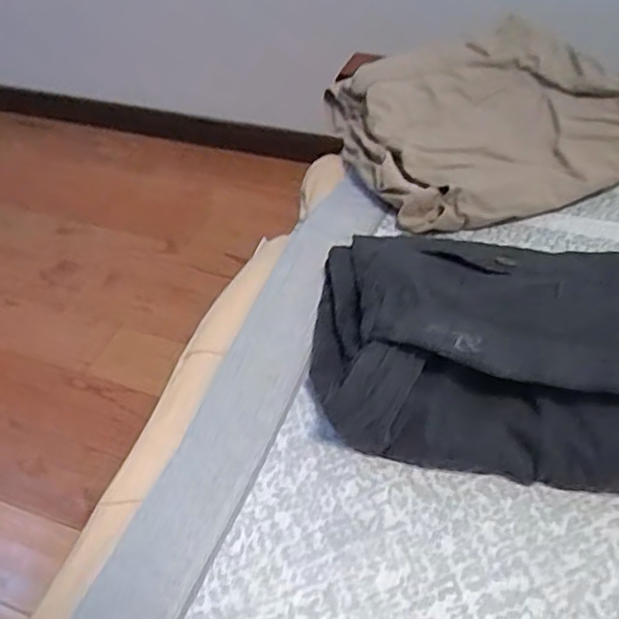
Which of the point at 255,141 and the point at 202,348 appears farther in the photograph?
the point at 255,141

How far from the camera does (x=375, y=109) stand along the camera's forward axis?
0.667m

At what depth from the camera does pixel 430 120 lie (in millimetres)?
681

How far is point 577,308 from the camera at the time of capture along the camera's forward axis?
451 mm

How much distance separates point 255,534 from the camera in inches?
16.66

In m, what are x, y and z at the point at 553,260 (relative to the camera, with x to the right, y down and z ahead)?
(0.185, -0.037, 0.517)

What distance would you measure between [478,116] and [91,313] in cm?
95.7

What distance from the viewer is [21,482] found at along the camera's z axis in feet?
3.581

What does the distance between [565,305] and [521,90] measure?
29.8 cm

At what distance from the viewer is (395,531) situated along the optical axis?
0.418 m

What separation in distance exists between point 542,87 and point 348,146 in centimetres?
19.6

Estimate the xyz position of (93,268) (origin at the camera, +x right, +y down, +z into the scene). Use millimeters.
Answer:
(-460, -87, 1461)

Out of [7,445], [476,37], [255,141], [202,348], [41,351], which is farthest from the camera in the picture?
[255,141]

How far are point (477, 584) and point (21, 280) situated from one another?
4.245 ft

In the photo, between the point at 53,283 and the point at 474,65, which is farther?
the point at 53,283

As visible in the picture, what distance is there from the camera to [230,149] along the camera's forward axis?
66.52 inches

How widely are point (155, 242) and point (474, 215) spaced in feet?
3.325

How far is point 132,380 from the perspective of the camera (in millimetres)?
1234

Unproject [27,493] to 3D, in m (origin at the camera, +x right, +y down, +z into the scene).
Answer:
(-0.439, 0.286, 1.080)

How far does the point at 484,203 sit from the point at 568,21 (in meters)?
0.198

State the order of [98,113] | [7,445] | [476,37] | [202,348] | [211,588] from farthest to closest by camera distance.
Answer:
[98,113], [7,445], [476,37], [202,348], [211,588]

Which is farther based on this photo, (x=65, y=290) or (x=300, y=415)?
(x=65, y=290)

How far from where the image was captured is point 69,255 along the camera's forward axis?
1492mm
